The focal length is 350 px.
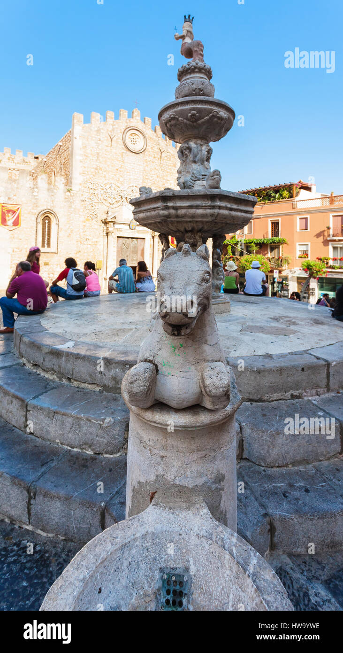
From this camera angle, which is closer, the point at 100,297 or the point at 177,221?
the point at 177,221

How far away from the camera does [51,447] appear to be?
2.61m

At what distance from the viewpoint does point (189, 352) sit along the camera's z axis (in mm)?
1499

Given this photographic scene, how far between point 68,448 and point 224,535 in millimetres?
1567

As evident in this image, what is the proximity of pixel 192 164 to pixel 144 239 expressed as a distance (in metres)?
17.4

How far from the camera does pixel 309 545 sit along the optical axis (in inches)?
78.8

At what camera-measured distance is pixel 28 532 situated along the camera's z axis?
7.38 feet

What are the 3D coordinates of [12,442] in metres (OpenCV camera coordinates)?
(-1.22, 0.89, 2.68)

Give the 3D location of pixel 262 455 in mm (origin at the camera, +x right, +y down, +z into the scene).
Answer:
(625, 884, 2400)

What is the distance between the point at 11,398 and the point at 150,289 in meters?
6.21

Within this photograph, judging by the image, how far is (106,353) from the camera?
3115mm

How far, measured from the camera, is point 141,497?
1623mm

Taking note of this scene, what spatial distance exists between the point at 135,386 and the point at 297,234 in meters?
31.4

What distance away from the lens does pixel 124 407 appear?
269 centimetres

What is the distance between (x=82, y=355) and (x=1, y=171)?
18.7 m

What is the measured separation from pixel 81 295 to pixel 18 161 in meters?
30.4

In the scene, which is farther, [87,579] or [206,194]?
[206,194]

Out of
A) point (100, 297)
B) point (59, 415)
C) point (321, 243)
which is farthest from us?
point (321, 243)

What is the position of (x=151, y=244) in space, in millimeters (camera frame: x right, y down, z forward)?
(-1341, -5442, 23234)

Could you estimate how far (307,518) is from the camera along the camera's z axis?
1.98m

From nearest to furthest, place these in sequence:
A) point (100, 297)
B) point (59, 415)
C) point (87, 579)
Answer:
point (87, 579)
point (59, 415)
point (100, 297)

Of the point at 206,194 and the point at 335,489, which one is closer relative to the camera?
the point at 335,489

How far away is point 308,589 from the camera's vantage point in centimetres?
178
